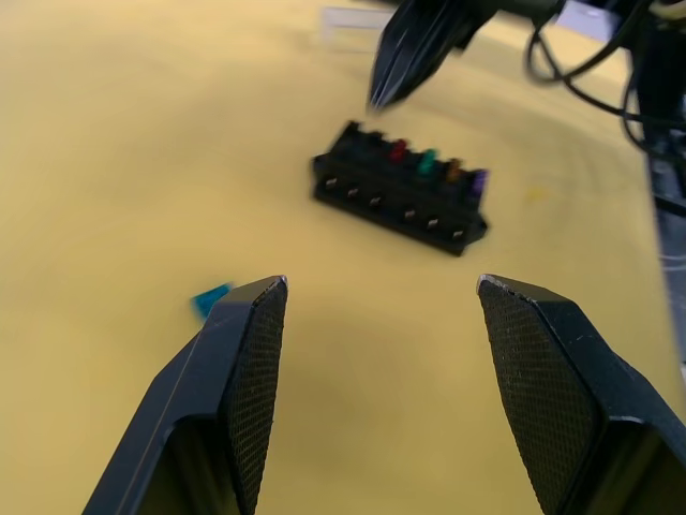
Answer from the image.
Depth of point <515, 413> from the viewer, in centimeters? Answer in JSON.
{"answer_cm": 8.0}
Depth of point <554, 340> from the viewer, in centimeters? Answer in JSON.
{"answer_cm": 6.7}
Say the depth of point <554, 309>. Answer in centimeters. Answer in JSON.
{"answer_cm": 7.3}
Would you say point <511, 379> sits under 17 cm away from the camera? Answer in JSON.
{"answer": true}
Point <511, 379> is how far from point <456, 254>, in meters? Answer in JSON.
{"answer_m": 0.162}
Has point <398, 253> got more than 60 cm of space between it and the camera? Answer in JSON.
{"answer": false}
